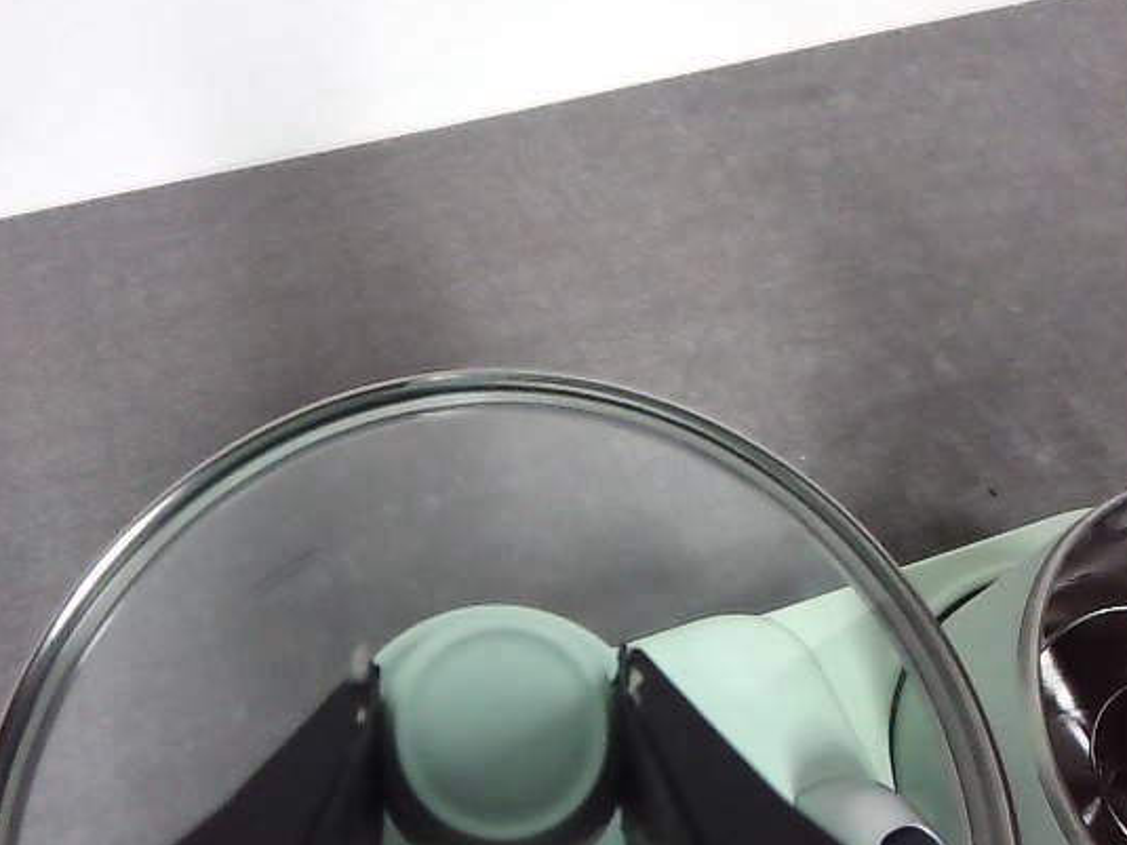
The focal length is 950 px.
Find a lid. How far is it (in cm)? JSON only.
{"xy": [595, 511], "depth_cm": 42.5}
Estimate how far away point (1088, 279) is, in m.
0.504
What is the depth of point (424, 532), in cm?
41.9
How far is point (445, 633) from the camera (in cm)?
11.4
